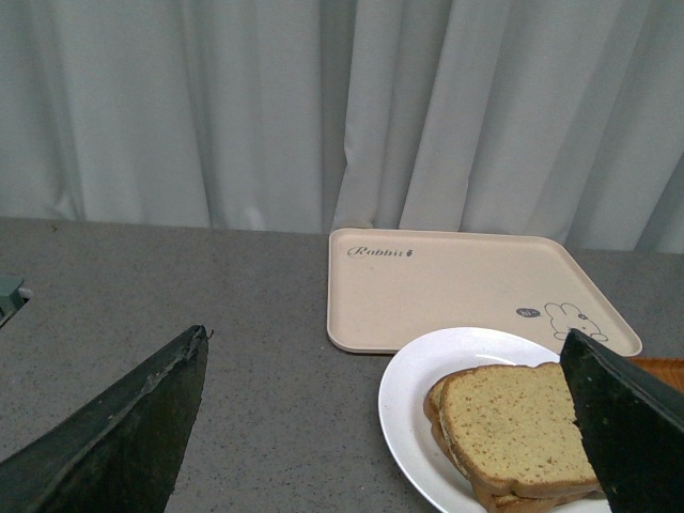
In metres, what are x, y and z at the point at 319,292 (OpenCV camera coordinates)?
(-0.030, 0.039, 0.568)

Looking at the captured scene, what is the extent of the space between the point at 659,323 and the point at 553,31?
40.5 cm

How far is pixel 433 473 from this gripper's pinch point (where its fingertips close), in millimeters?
290

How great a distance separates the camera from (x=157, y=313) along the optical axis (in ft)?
1.681

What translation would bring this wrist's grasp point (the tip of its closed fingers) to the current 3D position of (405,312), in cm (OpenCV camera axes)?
(7.1, 4.4, 43.9)

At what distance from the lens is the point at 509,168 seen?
25.05 inches

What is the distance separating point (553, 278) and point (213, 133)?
1.784 ft

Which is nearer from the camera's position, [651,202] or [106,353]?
[106,353]

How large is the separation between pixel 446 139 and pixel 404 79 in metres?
0.100

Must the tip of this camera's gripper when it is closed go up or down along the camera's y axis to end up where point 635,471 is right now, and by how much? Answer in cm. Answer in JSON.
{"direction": "down", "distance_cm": 1.9}

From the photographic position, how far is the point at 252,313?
1.711 feet

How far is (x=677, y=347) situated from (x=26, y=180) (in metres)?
0.937

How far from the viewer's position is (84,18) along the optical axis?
1.718ft

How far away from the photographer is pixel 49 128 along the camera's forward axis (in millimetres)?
621

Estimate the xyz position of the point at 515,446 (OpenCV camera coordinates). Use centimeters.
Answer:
(13.3, 14.0, 32.3)

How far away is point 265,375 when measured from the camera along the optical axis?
44.1 cm

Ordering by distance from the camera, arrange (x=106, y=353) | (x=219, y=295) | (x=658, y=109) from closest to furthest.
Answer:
(x=106, y=353), (x=219, y=295), (x=658, y=109)

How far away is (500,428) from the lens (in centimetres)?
33.5

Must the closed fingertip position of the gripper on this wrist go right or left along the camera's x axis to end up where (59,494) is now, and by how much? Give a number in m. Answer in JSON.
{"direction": "left", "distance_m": 0.047}

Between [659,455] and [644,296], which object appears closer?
[659,455]

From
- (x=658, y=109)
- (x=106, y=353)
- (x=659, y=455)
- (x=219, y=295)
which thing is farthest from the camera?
(x=658, y=109)

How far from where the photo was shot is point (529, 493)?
11.90 inches

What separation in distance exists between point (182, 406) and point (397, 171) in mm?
593

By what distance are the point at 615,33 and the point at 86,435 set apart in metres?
0.702

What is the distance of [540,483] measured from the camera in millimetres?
301

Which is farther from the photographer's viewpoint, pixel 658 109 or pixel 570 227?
pixel 570 227

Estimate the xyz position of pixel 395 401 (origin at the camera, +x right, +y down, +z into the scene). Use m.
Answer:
(0.050, 0.127, 0.392)
